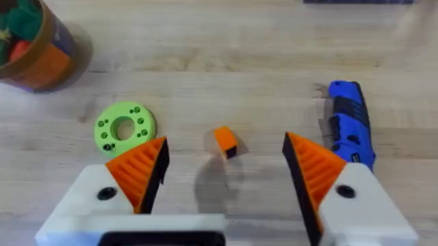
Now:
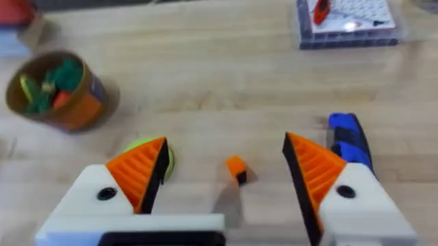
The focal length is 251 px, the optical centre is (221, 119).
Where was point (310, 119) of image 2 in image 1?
[308, 86]
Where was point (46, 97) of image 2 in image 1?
[1, 48]
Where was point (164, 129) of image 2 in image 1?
[145, 91]
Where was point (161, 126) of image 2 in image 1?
[142, 88]
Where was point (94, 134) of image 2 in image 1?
[64, 95]
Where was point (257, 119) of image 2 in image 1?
[250, 84]
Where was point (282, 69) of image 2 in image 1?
[281, 26]
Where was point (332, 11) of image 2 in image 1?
out of view
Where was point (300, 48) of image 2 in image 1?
[304, 2]
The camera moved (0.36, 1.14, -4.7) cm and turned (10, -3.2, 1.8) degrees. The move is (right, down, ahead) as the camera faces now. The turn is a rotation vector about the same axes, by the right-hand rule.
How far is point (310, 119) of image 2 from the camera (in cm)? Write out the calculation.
Same point in image 1: (308, 86)
Lens distortion: small
With the camera's turn undone = (308, 86) rotated by (-10, 3.2, -1.8) degrees = (323, 127)
Shift in x = 323 − 310 = 13 px
Pixels from centre = 323 − 221 = 102 px
Depth = (focal length × move right − pixels from centre × move ahead) ÷ shift = (251 × 0.36 − 102 × (-4.7)) ÷ 13 = (90.36 − (-479.4)) ÷ 13 = 569.76 ÷ 13 = 43.8 cm
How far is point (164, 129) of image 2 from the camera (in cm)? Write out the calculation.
Same point in image 1: (145, 91)
Lens distortion: small
With the camera's turn undone = (145, 91) rotated by (-10, 3.2, -1.8) degrees = (160, 137)
Shift in y = 137 − 129 = 8 px, too small to triangulate
Depth by eye ≈ 46.1 cm
